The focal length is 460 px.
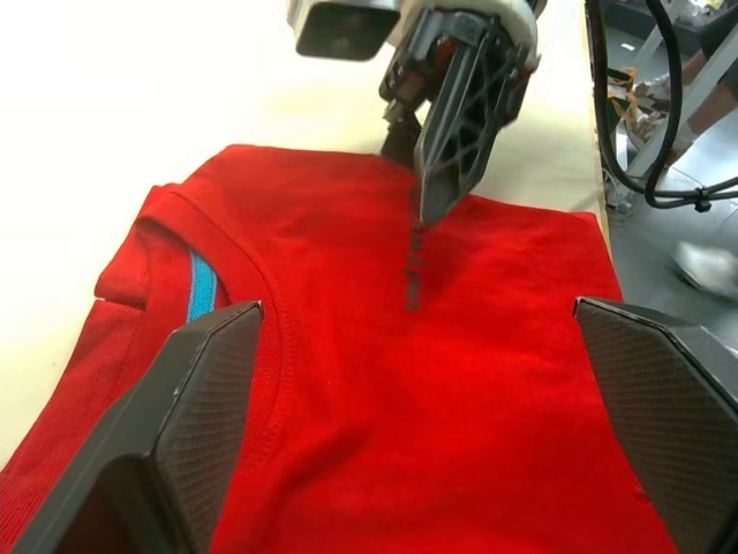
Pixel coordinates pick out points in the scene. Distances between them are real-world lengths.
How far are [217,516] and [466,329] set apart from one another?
0.131m

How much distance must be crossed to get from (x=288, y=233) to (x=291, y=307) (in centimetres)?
3.9

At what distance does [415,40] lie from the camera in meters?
0.178

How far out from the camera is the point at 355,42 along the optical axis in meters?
0.178

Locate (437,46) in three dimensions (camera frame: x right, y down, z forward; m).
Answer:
(0.027, -0.089, 0.175)

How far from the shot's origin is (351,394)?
16.5cm

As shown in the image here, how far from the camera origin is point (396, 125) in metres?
0.238

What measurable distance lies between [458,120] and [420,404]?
0.344 ft

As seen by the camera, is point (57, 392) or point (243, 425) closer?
point (243, 425)

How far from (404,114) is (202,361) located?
189mm

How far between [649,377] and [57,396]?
17.7 centimetres

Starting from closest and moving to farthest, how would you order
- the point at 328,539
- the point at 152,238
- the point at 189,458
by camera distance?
1. the point at 189,458
2. the point at 328,539
3. the point at 152,238

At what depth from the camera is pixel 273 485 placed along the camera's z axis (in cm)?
14.3

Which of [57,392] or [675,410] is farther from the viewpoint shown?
[57,392]

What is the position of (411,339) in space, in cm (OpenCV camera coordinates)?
(1.7, 2.5, 18.1)

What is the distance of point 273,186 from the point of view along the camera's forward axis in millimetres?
219

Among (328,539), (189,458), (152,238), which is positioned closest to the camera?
(189,458)

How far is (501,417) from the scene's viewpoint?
0.163m

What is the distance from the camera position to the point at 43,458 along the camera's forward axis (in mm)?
142

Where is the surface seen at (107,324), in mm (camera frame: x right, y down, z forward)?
(-100, 19, 173)

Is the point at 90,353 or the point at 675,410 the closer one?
the point at 675,410

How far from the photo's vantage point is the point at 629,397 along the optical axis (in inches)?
3.21

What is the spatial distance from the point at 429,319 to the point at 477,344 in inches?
0.85
